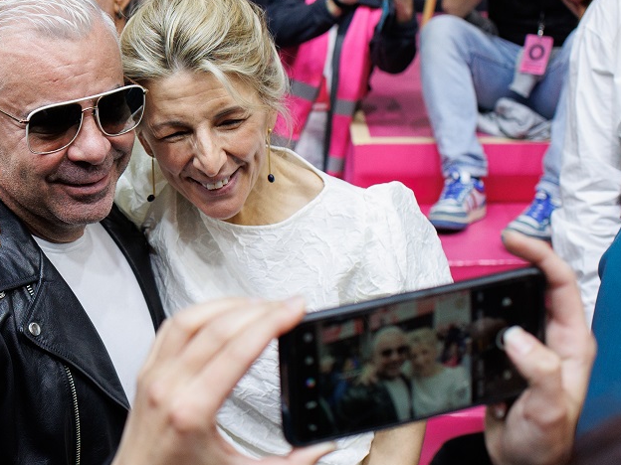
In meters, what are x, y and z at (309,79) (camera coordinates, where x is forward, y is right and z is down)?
(4.14, -0.01, -0.61)

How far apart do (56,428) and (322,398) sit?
2.11 ft

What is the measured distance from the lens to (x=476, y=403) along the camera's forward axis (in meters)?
0.98

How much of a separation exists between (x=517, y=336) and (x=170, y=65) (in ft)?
2.90

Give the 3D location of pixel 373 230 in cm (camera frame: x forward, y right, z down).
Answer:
(170, 10, 0)

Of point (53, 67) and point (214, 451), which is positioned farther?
point (53, 67)

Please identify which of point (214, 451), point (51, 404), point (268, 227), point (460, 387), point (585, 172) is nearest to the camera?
point (214, 451)

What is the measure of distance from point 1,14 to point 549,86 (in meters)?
3.00

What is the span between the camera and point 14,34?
148cm

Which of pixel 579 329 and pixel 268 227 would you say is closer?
pixel 579 329

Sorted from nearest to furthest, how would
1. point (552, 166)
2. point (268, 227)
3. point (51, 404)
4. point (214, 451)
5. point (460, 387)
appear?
point (214, 451) → point (460, 387) → point (51, 404) → point (268, 227) → point (552, 166)

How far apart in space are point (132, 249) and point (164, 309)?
119mm

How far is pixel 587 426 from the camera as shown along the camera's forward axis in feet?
4.43

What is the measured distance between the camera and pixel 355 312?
3.05 ft

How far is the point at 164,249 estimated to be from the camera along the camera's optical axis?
1.78 m

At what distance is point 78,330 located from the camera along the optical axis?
1.48 metres

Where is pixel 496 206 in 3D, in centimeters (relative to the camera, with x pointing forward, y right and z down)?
(418, 73, -10)

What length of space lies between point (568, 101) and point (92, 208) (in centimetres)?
142

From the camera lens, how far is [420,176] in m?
4.17

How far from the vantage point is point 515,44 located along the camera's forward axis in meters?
4.28

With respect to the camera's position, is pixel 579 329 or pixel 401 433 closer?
pixel 579 329

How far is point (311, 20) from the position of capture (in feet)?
12.8

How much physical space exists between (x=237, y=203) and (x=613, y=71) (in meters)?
1.14
